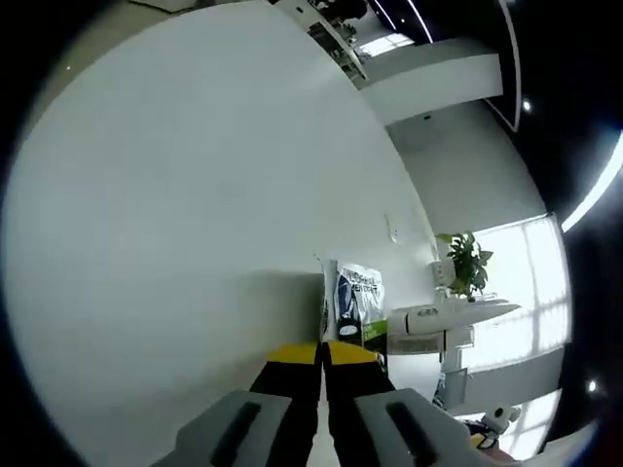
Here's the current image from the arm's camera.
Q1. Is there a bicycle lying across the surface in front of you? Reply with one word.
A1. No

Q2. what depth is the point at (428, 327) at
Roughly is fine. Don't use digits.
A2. twenty centimetres

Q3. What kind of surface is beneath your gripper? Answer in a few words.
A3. A smooth white tabletop

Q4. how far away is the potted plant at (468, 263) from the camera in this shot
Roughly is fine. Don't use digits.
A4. eighty-eight centimetres

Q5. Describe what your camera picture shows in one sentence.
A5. A gripper with yellow-tipped fingers is near a small upright packet on a white surface, with a leafy plant and bright windows in the background.

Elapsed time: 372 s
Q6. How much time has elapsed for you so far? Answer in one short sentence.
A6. The elapsed time is 372 seconds.

